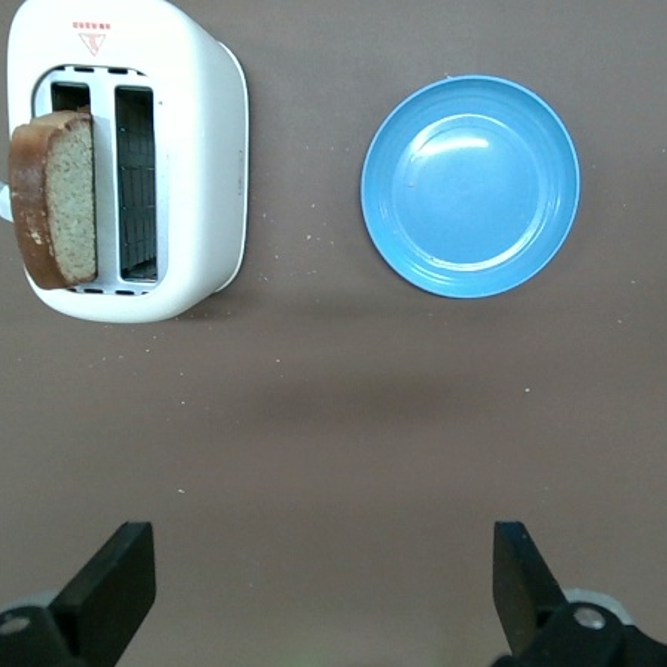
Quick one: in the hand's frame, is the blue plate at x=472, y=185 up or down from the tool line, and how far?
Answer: 15.1 cm up
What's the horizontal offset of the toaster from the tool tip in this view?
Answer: 11.0 cm to the left
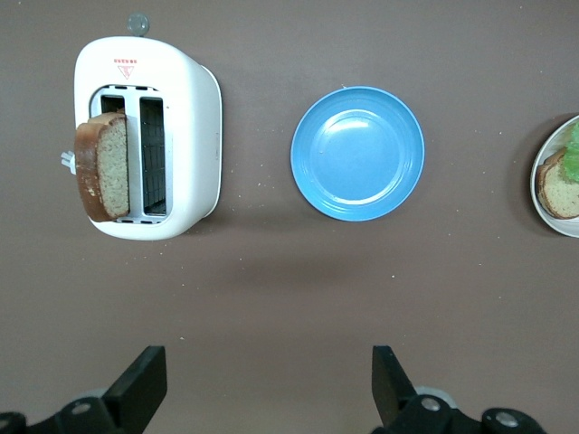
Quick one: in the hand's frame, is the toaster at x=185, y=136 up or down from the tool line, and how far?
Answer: 13.5 cm up
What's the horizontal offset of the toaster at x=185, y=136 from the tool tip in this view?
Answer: 10.6 cm to the left
